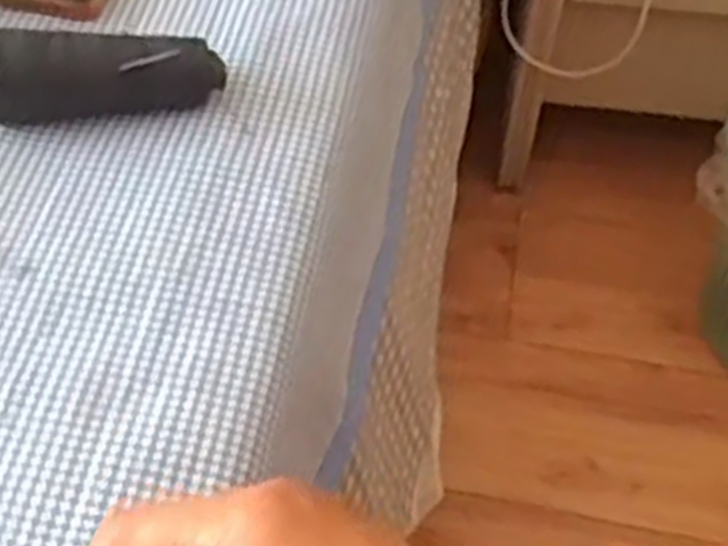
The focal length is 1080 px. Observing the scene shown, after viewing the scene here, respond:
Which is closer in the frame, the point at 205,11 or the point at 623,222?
the point at 205,11

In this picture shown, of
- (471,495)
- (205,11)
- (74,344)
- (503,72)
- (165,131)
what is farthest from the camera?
(503,72)

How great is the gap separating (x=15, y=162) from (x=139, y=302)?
0.10m

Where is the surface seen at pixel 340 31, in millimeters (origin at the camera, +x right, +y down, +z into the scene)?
(-12, -126, 558)

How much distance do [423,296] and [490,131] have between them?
16.50 inches

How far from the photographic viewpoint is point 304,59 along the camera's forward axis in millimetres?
541

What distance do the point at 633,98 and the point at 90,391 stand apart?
29.72 inches

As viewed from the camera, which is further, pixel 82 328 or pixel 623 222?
pixel 623 222

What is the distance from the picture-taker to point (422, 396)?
0.73 metres

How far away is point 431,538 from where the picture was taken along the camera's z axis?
93.5cm

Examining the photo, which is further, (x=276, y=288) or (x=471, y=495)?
(x=471, y=495)

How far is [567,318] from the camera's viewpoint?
41.78 inches

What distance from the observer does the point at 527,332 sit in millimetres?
1054

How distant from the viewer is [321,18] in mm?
560

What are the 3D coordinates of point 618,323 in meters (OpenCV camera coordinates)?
(0.241, 0.047, 1.058)

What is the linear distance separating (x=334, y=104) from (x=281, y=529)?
0.932 feet

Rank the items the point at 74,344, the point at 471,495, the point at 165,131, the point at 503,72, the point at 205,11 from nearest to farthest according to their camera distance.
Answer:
1. the point at 74,344
2. the point at 165,131
3. the point at 205,11
4. the point at 471,495
5. the point at 503,72

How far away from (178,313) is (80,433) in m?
0.07

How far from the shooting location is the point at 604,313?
41.88 inches

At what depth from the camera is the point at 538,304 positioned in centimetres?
106.9

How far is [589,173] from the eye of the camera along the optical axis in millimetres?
1128

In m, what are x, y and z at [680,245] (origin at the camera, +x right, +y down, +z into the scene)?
(0.308, -0.029, 1.087)

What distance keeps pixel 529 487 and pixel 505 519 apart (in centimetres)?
3.8
